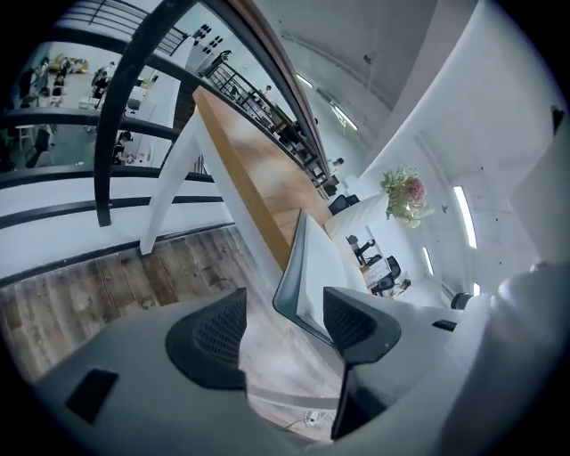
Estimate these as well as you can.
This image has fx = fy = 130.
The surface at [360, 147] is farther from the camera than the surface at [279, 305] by 4.51 m.
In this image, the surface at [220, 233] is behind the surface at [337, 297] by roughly 0.90 m.
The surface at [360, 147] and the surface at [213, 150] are 6.25 m apart.
